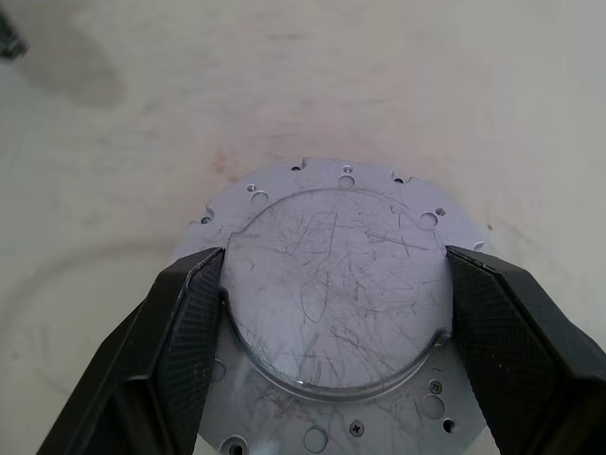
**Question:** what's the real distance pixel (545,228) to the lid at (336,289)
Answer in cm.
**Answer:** Somewhere around 11.5 cm.

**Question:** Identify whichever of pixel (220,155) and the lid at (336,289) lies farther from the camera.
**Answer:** My answer is pixel (220,155).

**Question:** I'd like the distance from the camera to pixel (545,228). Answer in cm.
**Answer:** The depth is 15.7 cm.

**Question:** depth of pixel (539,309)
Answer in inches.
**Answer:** 2.6 in, roughly.

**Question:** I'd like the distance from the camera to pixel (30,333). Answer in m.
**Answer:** 0.126 m from the camera.

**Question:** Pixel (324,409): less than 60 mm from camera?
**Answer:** nope

